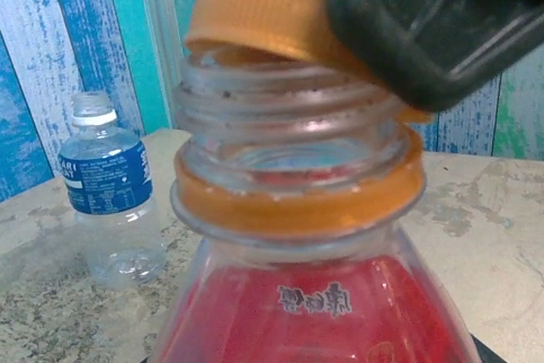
Operator: Rebuilding this photo as paper cutout layers, should the red bottle at (313,353) be placed behind the blue-labelled bottle at (104,158)?
Robot: no
Operator: In 'the red bottle at (313,353) is ___ the camera than the white cap at (94,111)', which phrase, closer to or farther from, would make the sentence wrong?
Robot: farther from
Operator: Measuring in pixels up from the bottom edge of the photo, is the red bottle at (313,353) at a lesser height than the blue-labelled bottle at (104,158)?
Robot: yes
Operator: In this frame rotated by 180 degrees, is the white cap at (94,111) to the left or right of the red bottle at (313,353)?
Robot: right
Operator: Would a rightward swipe starting at the white cap at (94,111), as seen by the camera, head toward the red bottle at (313,353)?
Robot: yes
